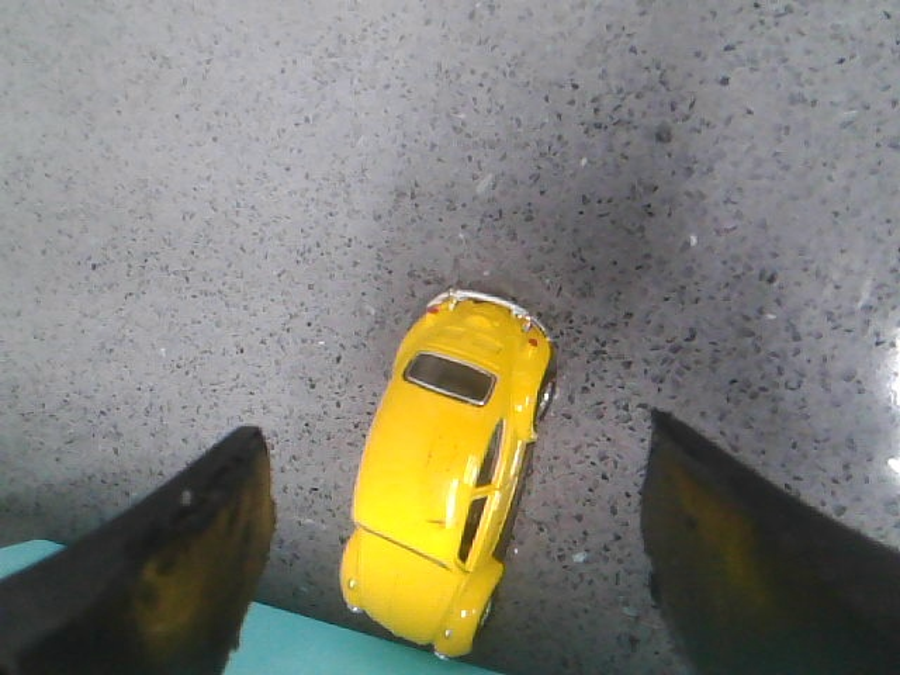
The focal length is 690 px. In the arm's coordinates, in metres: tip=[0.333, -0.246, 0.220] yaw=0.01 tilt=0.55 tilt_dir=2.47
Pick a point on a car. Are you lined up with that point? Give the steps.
Car: pixel (470, 390)
Where the gripper would land: (586, 418)
Offset right in the picture ≈ -0.025 m
Offset up in the picture ≈ 0.010 m
Picture right, in the arm's axes = (cos(yaw), sin(yaw)) = (cos(0.01), sin(0.01)) = (1.000, 0.010)
Picture up, in the arm's axes = (-sin(yaw), cos(yaw)) = (-0.010, 1.000)
Move = offset right · picture right + offset up · picture up = -0.025 · (1.000, 0.010) + 0.010 · (-0.010, 1.000) = (-0.025, 0.010) m
Goal = tip + move = (0.333, -0.246) + (-0.025, 0.010) = (0.308, -0.236) m
Distance to move = √((-0.025)² + 0.010²) = 0.027 m
Lined up (within 0.02 m)? 0.027 ≥ 0.02, so no
